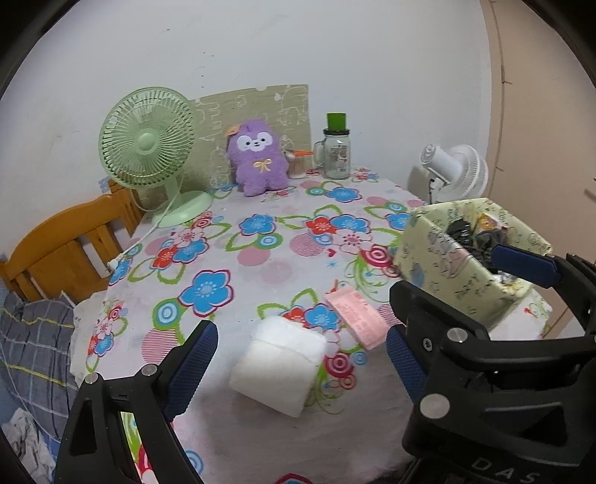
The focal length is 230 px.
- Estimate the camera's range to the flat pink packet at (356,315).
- 10 in
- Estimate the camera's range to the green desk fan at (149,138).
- 12 in
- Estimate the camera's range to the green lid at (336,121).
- 20 in
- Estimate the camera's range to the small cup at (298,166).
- 24 in
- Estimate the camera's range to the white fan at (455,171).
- 26 in
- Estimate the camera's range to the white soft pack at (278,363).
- 8 in
